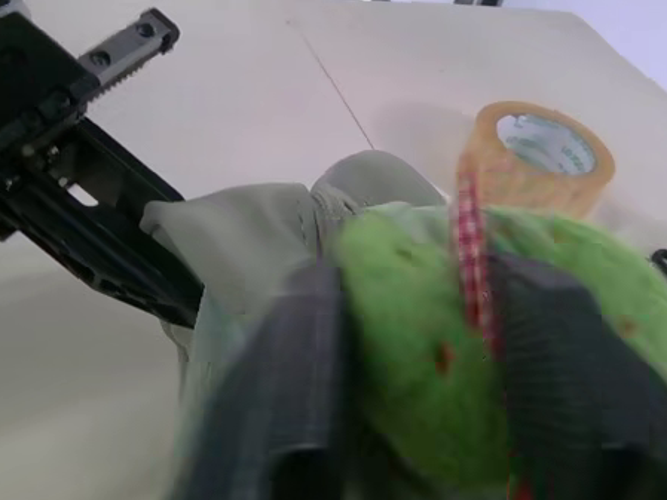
1. How much extra depth does the spot at (654, 346) have over the spot at (603, 324) in mm? No need to be exact. Reply in plain English.
That's about 21 millimetres.
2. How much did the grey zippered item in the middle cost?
I can't tell its price from the photo.
3. How far from the camera would you say the spot at (37, 233) is in mm? No need to be exact. Reply in plain English.
I'd estimate 149 millimetres.
4. Say how far the spot at (320, 229) is from the point at (482, 334). (in mm) No need to be exact. Reply in plain English.
That's roughly 58 millimetres.
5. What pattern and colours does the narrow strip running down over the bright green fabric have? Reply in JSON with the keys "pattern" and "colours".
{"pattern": "checked", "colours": ["red", "white"]}
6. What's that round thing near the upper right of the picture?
A roll of tape
